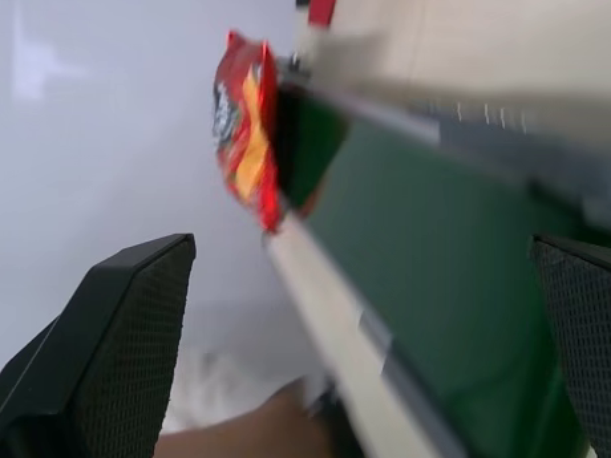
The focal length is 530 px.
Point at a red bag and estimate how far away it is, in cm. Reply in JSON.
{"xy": [247, 77], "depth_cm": 40.4}
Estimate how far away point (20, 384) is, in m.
0.060
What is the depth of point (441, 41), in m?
0.341
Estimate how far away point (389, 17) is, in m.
0.415
